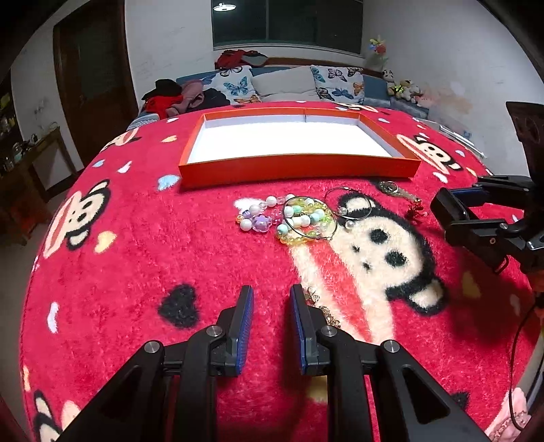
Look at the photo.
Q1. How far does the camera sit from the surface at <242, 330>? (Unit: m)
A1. 0.084 m.

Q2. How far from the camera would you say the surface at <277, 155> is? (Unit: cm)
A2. 19.3 cm.

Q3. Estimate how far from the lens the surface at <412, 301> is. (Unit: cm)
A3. 12.5 cm.

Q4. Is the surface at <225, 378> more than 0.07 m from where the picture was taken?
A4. Yep.

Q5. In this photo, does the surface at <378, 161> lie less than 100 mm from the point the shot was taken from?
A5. Nope.

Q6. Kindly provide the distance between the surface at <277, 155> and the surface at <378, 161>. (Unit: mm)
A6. 120 mm.

